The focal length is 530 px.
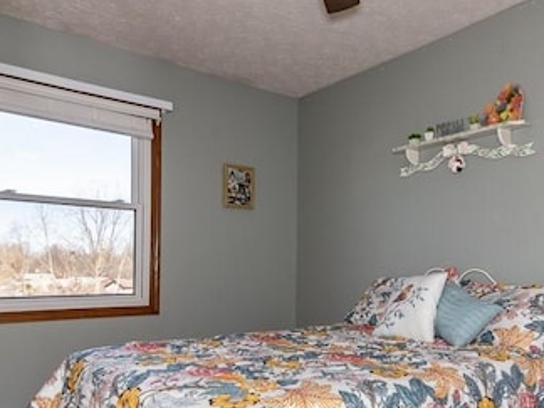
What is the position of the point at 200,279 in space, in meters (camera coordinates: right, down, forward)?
(-0.53, 0.59, 4.15)

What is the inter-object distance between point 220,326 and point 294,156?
1.60m

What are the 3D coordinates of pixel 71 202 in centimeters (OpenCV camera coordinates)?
(-131, 0, 371)

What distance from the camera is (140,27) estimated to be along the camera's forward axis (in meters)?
3.54

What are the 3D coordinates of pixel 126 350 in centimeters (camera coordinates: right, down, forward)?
(-63, 65, 242)

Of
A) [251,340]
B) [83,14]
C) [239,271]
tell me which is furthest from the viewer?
[239,271]

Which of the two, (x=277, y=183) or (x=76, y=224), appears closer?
(x=76, y=224)

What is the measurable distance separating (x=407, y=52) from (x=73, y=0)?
2116mm

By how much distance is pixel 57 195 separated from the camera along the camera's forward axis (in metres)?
3.67

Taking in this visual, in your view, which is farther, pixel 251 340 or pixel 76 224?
pixel 76 224

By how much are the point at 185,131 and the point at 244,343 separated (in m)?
2.03

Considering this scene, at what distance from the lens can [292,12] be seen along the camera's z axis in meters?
3.21

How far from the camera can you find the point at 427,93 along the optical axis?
3527 mm

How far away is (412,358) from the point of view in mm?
2166

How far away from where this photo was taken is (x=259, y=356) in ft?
7.37

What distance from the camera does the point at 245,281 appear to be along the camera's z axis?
14.3 ft

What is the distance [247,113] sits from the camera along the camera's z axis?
4.49 meters

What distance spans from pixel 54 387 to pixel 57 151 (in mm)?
1763

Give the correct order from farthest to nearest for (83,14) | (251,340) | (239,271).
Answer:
(239,271) → (83,14) → (251,340)

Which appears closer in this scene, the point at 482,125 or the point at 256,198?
the point at 482,125

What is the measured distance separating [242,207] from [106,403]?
8.44 ft

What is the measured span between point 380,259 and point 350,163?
0.82 meters

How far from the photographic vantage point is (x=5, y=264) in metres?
3.46
